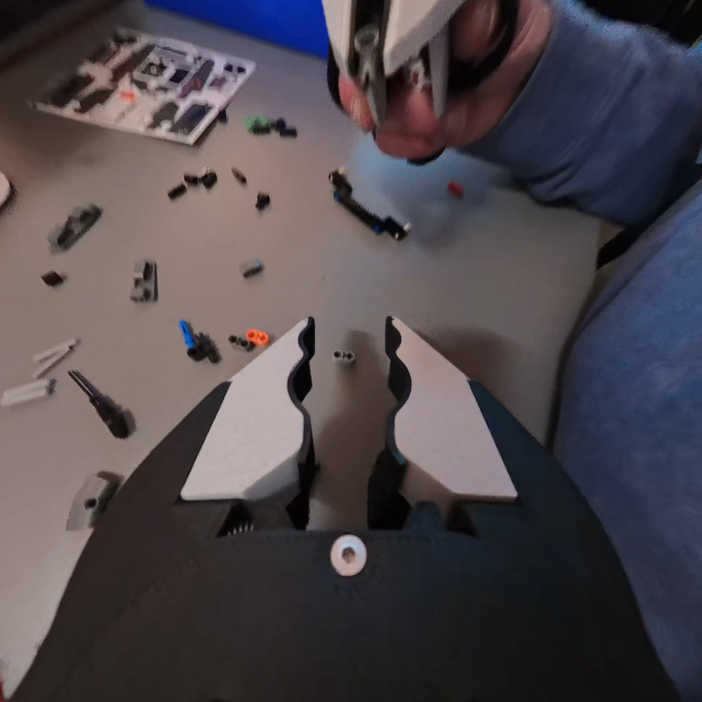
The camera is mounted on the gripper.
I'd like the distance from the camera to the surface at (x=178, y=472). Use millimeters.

roughly 66 mm

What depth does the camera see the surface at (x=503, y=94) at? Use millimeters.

roughly 195 mm

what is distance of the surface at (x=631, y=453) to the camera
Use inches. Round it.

roughly 5 in

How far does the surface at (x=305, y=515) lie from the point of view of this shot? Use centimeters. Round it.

roughly 17 cm

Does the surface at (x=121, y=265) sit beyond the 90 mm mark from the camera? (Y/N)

Y

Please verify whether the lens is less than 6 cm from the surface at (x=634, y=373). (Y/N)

N

